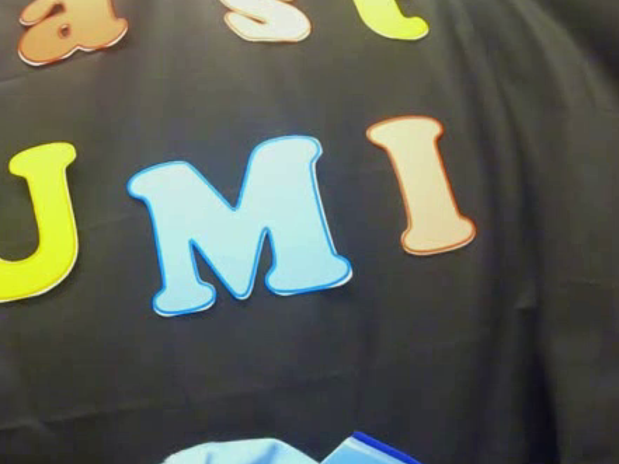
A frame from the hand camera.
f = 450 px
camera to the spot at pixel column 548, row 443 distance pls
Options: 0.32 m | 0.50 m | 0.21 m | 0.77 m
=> 0.77 m
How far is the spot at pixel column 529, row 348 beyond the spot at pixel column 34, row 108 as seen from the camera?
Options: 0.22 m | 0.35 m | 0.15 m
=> 0.15 m
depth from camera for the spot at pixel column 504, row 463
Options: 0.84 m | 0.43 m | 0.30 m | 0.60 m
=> 0.84 m
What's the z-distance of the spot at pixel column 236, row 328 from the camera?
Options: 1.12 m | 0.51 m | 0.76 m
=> 0.76 m
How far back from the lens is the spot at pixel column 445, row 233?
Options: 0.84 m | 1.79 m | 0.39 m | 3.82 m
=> 0.84 m
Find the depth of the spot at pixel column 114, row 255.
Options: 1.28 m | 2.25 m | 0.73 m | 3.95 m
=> 0.73 m
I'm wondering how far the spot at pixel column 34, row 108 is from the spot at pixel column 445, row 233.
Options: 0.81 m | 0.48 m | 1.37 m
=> 0.81 m
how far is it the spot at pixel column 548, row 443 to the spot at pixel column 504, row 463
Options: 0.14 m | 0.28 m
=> 0.14 m
